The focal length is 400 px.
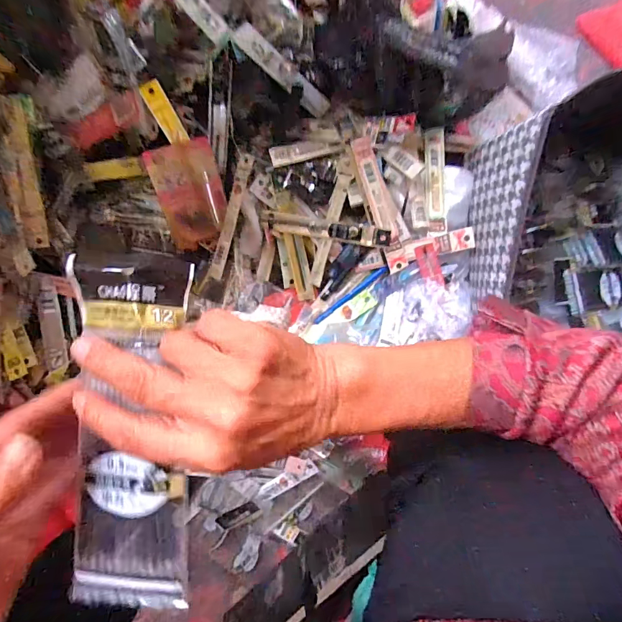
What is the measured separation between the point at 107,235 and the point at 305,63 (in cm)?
35.5

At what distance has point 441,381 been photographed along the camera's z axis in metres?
0.225

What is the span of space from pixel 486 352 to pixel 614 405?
0.066 m

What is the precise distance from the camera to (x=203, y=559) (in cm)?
60.7

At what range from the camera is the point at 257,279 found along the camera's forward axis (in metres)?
0.583

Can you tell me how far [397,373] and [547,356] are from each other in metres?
0.082

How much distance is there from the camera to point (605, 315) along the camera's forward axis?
57.6 centimetres

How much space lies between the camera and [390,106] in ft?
1.730

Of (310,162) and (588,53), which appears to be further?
(588,53)

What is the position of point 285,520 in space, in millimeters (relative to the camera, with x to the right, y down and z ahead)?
(-39, 316, 609)

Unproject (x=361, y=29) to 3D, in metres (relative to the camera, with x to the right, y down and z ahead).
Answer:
(0.059, -0.333, 0.478)

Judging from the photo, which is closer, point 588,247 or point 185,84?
point 185,84

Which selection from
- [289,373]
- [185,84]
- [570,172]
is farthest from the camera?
[570,172]

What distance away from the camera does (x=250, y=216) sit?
0.564m

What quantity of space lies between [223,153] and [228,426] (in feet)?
1.515

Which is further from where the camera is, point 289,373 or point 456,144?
point 456,144

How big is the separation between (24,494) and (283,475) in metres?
0.410

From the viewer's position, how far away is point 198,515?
1.973 ft

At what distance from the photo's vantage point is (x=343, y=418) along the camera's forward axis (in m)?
0.223

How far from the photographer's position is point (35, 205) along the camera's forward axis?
0.522 metres

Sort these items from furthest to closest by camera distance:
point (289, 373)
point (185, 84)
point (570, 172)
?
1. point (570, 172)
2. point (185, 84)
3. point (289, 373)

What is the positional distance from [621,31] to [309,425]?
0.756 meters

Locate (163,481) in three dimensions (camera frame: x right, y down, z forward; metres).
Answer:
(-0.074, 0.086, 0.203)
